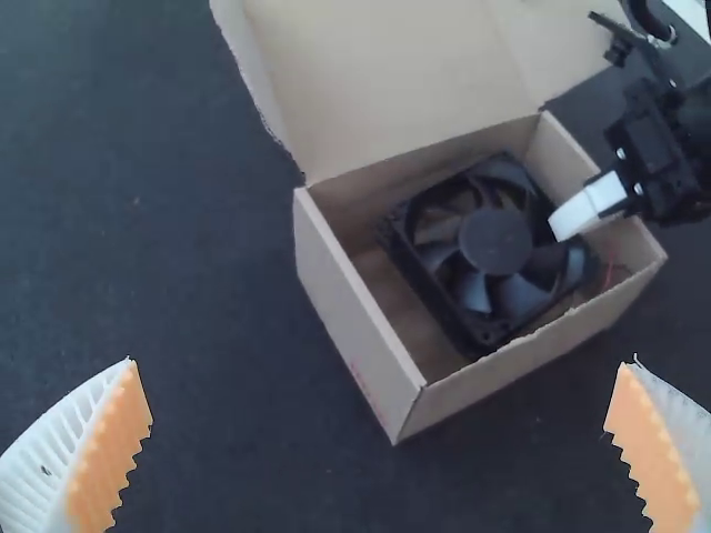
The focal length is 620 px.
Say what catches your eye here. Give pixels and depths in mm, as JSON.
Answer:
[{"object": "fan", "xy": [494, 250], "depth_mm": 324}]

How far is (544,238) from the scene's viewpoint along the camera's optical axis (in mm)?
345

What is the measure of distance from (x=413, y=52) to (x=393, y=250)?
11.8 centimetres

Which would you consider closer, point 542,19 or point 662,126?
point 662,126

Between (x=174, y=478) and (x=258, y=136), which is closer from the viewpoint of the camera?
(x=174, y=478)

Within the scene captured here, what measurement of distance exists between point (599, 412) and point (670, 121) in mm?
194

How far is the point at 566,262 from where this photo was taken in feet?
1.080

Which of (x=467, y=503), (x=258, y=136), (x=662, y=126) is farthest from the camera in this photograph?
(x=258, y=136)

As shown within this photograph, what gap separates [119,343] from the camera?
0.352m

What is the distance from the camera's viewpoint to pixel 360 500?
0.323 meters

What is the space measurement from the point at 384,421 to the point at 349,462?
0.032 metres

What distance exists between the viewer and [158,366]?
348mm

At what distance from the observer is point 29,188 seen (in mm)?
404

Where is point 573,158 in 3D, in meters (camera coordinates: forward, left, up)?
(0.363, -0.120, 0.075)

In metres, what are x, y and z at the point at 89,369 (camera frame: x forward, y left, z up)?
(0.340, 0.184, -0.057)

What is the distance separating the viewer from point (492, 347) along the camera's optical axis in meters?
0.324

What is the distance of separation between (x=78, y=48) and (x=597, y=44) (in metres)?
0.476

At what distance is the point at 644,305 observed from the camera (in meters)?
0.415
